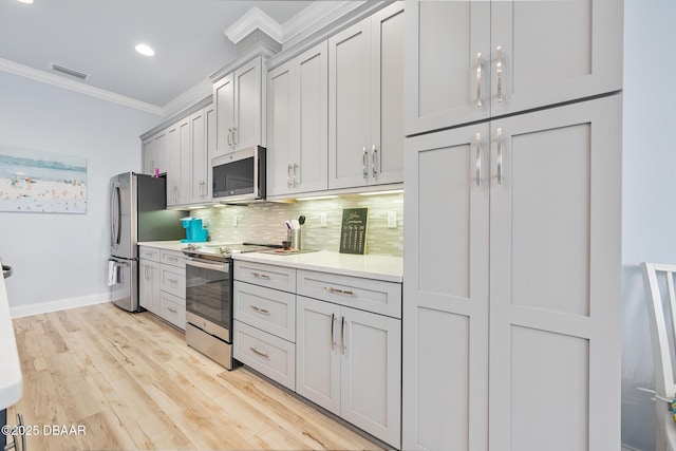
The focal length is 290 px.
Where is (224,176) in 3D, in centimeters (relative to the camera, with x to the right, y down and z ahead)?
(-110, -47, 278)

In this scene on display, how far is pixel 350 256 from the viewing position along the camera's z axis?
2.10m

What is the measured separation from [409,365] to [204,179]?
2.86 m

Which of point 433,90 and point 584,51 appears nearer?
point 584,51

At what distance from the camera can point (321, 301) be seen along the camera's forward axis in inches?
63.0

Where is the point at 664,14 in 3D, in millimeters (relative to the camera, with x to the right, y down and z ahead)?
(1432, -926, 1254)

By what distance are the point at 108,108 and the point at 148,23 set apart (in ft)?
6.54

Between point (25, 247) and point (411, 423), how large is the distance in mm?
4426

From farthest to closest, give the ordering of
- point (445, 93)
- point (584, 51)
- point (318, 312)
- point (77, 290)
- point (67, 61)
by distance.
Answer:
point (77, 290) → point (67, 61) → point (318, 312) → point (445, 93) → point (584, 51)

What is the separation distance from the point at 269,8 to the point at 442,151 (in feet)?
6.86

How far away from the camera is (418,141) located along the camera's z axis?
1.27m

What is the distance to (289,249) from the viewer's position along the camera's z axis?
2422 millimetres

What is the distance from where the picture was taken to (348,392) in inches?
58.9

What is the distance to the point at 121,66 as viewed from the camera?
3180 millimetres

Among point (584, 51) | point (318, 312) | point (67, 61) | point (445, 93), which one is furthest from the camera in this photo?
point (67, 61)

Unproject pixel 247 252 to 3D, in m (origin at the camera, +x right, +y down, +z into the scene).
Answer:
(-0.70, 0.21, 2.23)

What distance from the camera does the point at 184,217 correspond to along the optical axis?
403 centimetres

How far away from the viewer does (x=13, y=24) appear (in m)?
2.55

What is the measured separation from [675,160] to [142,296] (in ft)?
15.0

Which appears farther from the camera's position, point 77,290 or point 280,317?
point 77,290

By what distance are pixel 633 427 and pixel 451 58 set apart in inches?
71.8

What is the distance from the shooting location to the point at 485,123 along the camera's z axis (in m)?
1.10

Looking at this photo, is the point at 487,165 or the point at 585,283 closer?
the point at 585,283
